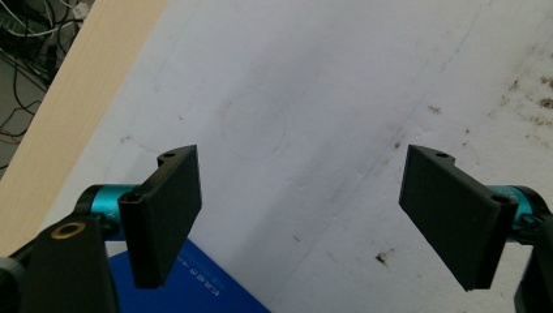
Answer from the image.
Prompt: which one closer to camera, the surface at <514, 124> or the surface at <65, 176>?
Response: The surface at <514, 124> is nearer the lens.

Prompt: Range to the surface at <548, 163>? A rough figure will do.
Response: That's 16 centimetres.

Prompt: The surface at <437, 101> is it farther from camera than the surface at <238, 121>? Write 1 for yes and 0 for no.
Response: 0

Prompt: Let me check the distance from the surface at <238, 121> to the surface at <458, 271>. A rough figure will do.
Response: That's roughly 17 centimetres.

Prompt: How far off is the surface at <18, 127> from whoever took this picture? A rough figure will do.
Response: Its depth is about 121 centimetres.

